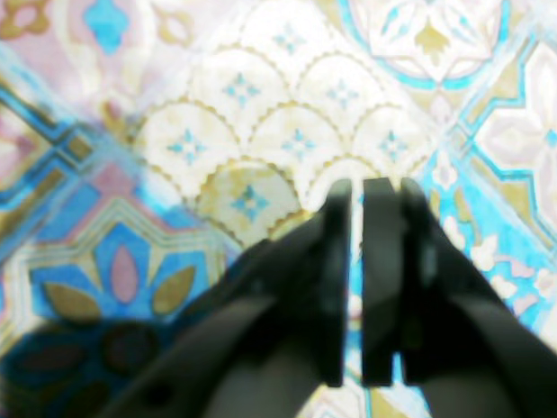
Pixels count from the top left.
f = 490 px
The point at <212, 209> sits 7.0 in from the camera.
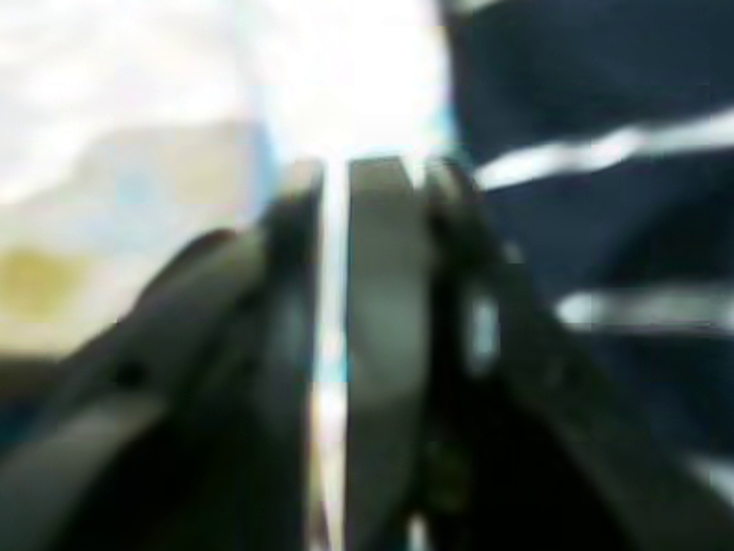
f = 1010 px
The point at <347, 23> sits 6.6 in from the camera.
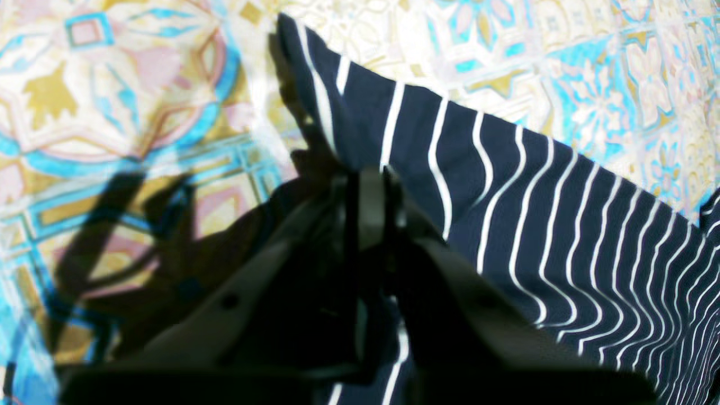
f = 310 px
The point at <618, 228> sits 9.1 in from the camera.
